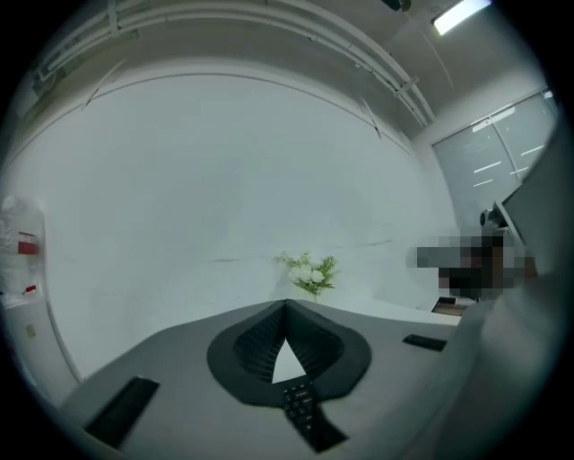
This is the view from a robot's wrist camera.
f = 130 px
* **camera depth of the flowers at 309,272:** 0.390 meters
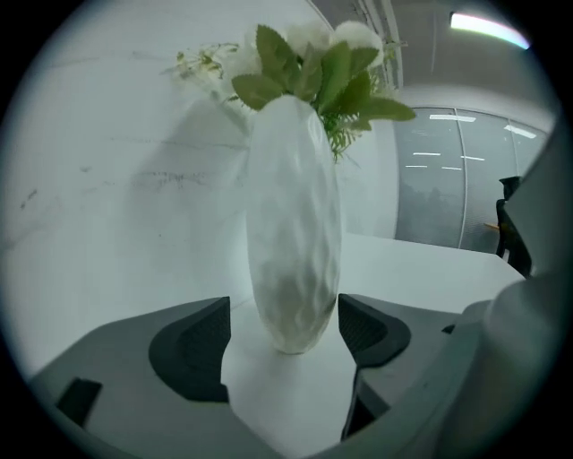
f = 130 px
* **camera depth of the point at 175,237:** 0.117 meters
